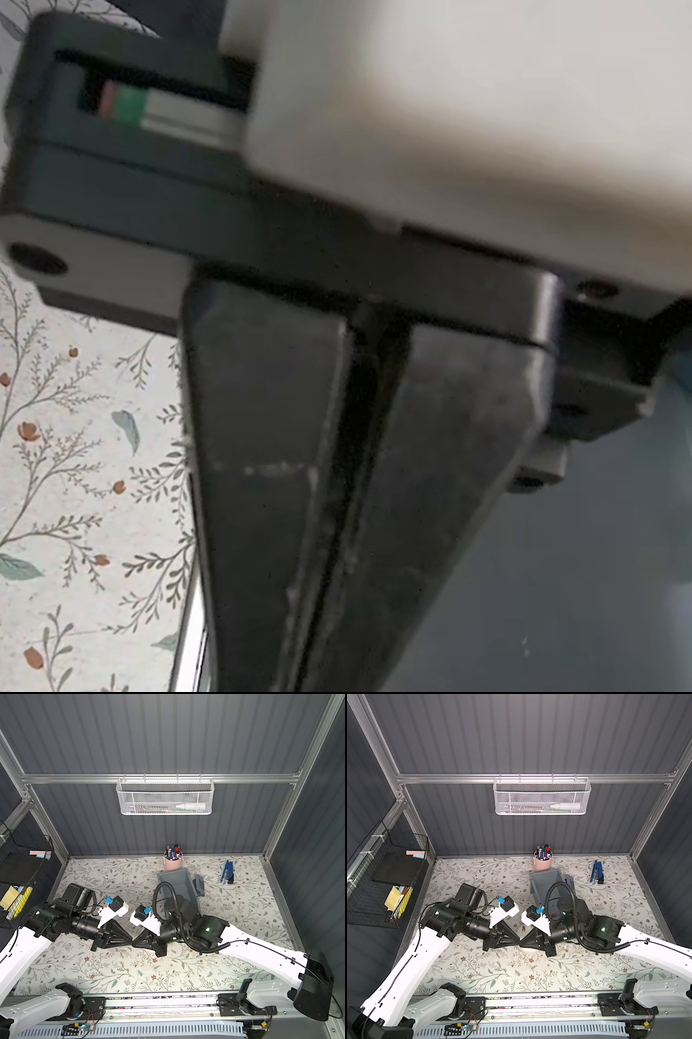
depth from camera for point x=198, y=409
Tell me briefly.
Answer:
In this image, the depth of point x=198, y=409 is roughly 9.7 centimetres.
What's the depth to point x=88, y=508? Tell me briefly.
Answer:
Relative to the camera, point x=88, y=508 sits at a depth of 40.5 centimetres.
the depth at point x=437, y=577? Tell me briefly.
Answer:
Point x=437, y=577 sits 9.9 centimetres from the camera.
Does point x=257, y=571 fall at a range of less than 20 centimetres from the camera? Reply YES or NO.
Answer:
YES.
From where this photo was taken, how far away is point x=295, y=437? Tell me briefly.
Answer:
The depth of point x=295, y=437 is 9.7 centimetres.
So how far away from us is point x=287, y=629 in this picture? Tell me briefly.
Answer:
Along the camera's viewing axis, point x=287, y=629 is 9.5 centimetres out.
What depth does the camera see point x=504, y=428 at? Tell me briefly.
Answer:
The distance between the lens and point x=504, y=428 is 10.1 centimetres.
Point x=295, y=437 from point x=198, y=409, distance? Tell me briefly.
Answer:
Point x=295, y=437 and point x=198, y=409 are 1.3 centimetres apart.
